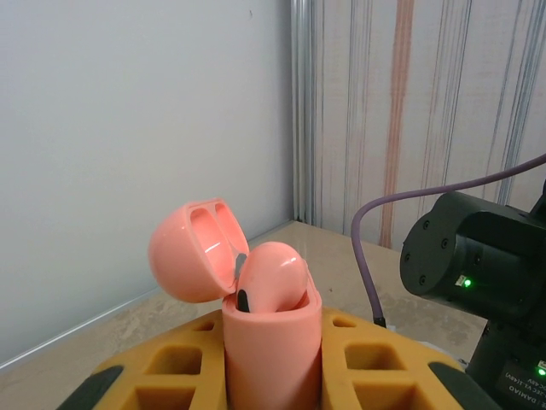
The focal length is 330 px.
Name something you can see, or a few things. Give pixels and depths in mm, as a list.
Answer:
- walls (128, 128): 628 mm
- charging case (273, 342): 61 mm

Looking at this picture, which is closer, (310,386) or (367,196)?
(310,386)

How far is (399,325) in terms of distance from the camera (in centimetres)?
52.6

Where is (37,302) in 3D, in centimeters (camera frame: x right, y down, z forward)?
(-40.9, 17.6, 58.0)

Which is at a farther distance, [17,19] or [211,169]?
[211,169]

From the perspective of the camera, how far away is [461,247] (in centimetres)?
18.8

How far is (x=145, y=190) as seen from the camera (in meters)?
0.683

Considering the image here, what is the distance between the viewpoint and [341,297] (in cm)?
59.9

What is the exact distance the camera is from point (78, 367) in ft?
1.552

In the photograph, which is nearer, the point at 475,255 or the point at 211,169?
the point at 475,255

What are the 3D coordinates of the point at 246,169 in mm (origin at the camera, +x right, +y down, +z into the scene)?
(-60, -88, 882)

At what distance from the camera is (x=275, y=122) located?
922mm

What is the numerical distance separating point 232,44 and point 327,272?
547mm

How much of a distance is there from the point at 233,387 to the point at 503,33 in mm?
741

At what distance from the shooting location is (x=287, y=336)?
6.1 centimetres

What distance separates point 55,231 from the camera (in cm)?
57.6

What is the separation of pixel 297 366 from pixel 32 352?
0.615 m

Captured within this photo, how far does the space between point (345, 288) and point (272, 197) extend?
0.421 metres
